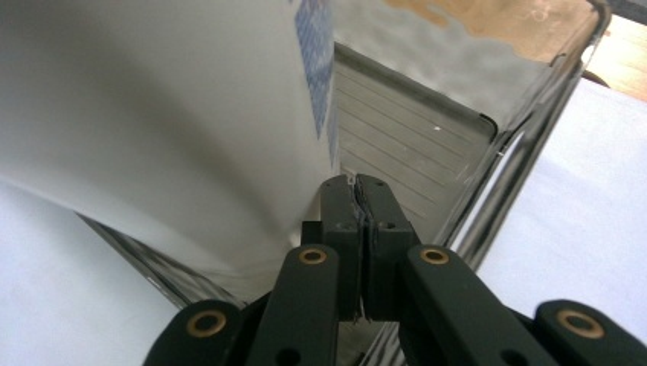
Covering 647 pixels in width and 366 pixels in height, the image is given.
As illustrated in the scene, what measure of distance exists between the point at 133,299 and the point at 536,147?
0.559ft

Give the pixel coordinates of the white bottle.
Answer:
(153,115)

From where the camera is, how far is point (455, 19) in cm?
14.7

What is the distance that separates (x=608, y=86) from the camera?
206 millimetres

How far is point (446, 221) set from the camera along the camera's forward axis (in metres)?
0.157

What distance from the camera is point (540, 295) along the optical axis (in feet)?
0.471

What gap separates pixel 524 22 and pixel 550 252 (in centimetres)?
10.1

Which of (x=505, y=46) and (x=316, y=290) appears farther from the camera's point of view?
(x=505, y=46)

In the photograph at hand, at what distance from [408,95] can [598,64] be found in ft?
0.448

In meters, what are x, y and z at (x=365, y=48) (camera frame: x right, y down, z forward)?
(0.025, -0.079, 0.195)

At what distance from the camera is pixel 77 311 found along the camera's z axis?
0.495 ft

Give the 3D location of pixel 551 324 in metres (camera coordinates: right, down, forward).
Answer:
(0.037, 0.023, 0.054)

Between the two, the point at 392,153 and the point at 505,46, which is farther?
the point at 392,153

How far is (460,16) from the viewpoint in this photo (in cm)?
14.4

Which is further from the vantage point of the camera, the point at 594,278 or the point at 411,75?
the point at 411,75

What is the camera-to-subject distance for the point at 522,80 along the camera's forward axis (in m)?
0.149

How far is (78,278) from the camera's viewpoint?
0.514 ft

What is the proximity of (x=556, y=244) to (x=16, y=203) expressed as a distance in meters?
0.271
